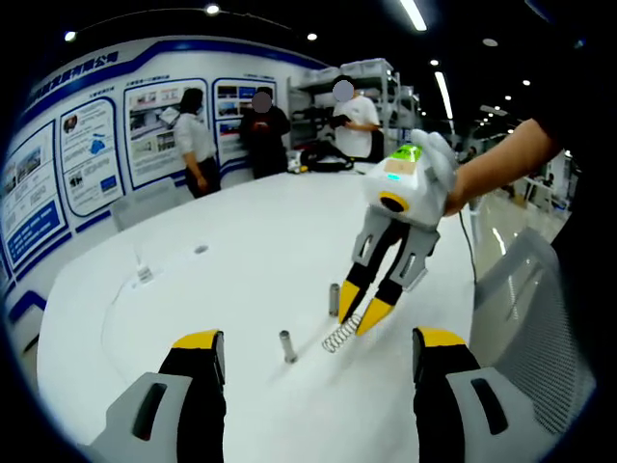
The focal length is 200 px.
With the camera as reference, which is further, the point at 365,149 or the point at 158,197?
the point at 365,149

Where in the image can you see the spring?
(337, 335)

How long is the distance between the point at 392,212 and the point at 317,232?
0.361 meters

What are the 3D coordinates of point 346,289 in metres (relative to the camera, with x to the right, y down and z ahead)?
(0.034, 0.055, 0.206)

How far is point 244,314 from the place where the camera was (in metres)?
0.296

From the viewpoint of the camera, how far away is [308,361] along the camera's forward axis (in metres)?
0.226

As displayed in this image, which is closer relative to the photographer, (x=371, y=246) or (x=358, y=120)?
(x=371, y=246)

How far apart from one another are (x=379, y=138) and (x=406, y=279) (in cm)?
219.1

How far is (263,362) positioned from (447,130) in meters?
5.442

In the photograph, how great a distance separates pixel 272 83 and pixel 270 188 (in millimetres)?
2160

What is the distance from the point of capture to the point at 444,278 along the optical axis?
1.116ft

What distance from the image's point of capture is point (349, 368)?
21.2cm

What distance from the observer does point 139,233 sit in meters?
0.602

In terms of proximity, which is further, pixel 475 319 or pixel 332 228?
pixel 332 228

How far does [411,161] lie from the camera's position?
14.1 centimetres

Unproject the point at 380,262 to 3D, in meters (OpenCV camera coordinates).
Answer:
(0.074, 0.029, 0.219)

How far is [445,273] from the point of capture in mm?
353

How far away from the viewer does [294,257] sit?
441mm
